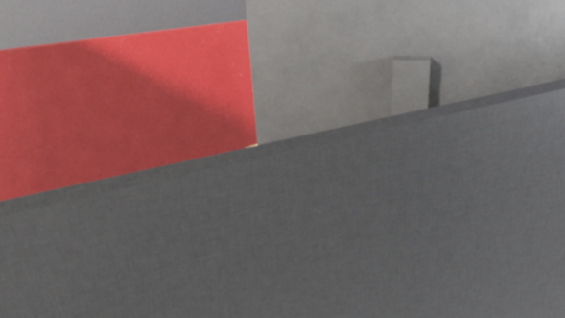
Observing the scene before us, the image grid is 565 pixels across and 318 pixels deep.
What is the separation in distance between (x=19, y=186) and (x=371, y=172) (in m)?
1.16

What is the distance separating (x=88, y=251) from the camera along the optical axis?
0.37 m

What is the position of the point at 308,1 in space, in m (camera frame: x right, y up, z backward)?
(0.039, 0.236, -0.881)

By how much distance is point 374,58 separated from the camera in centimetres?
89.5

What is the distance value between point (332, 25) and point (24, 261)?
63.6 centimetres

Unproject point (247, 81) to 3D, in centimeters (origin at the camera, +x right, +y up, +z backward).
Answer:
(-8.9, 19.7, -150.1)

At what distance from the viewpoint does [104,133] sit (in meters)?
1.41

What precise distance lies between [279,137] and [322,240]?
561 mm

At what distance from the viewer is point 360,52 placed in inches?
35.29

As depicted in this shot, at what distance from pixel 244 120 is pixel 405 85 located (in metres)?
0.72

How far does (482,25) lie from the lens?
2.754 feet

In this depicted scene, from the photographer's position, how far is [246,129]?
1.55m

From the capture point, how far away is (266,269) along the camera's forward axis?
16.75 inches

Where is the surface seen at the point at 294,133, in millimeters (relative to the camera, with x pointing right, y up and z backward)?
(20, 43, -978)

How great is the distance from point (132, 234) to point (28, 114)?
1.07m

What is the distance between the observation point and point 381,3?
859mm

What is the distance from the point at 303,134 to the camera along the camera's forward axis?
0.97m

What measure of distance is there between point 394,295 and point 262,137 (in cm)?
54.2
